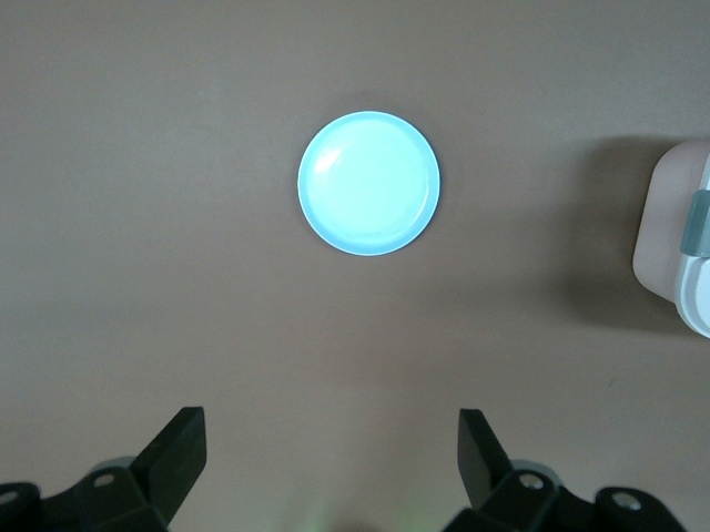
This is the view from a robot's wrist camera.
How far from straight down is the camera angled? 12°
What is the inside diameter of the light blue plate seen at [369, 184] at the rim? 0.170 meters
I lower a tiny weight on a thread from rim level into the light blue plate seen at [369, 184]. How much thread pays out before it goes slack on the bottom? 0.011 meters
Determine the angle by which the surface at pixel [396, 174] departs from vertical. 87°
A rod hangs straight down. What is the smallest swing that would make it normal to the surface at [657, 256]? 82°
